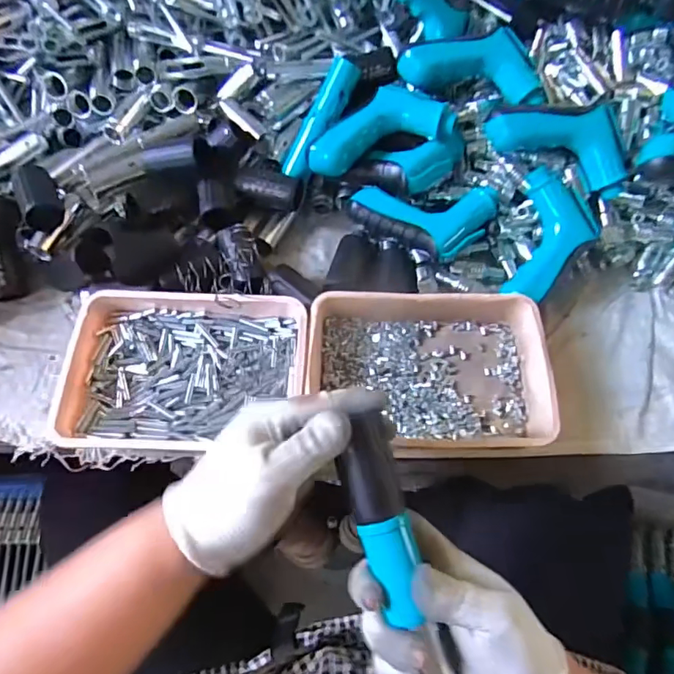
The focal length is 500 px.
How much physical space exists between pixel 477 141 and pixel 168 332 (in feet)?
1.191

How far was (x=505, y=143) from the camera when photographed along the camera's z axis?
18.53 inches

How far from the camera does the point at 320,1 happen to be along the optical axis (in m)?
0.534

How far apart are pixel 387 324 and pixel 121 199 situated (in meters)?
0.286

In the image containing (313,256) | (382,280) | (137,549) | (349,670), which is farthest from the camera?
(313,256)

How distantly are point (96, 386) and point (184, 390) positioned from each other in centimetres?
7.5

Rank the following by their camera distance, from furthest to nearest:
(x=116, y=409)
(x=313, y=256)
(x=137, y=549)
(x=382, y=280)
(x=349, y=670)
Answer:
1. (x=313, y=256)
2. (x=382, y=280)
3. (x=116, y=409)
4. (x=349, y=670)
5. (x=137, y=549)

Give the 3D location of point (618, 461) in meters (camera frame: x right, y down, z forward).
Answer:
(0.244, 0.108, 0.430)

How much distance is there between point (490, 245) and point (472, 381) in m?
0.151

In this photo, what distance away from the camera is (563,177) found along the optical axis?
491mm

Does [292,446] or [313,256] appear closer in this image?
[292,446]

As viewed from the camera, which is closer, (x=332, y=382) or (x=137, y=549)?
(x=137, y=549)

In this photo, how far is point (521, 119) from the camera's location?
458mm

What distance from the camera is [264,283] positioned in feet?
1.526

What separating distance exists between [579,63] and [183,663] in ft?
2.249

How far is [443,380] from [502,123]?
24.3 centimetres

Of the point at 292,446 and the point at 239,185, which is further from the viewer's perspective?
the point at 239,185

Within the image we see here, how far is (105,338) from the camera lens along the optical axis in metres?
0.446

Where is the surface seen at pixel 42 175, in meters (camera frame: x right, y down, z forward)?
(-0.288, -0.158, 0.485)

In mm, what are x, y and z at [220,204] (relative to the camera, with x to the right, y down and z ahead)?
(-112, -128, 480)

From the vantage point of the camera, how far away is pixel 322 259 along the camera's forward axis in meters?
0.517

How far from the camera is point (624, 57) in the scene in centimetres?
51.5

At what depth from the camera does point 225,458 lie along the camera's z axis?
0.936 ft
